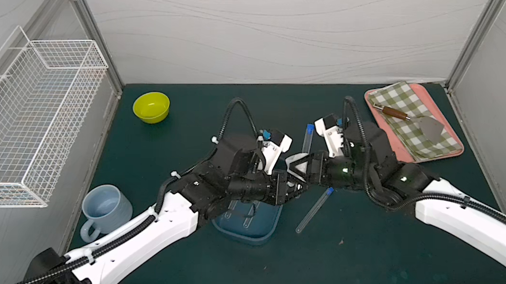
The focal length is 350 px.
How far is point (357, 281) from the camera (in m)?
0.827
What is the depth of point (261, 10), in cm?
105.9
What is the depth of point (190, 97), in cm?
114.0
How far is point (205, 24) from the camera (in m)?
1.080
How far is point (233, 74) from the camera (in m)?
1.223
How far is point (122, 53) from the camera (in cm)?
116.5
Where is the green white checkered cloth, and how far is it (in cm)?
(400, 96), 119.4 cm
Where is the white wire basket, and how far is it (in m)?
(13, 141), 0.696 m
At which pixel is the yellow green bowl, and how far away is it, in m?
(151, 107), 1.139 m
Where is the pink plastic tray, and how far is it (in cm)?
(421, 93), 120.9 cm
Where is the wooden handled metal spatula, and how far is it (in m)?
(429, 127), 1.103 m
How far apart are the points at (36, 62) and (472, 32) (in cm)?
120.9
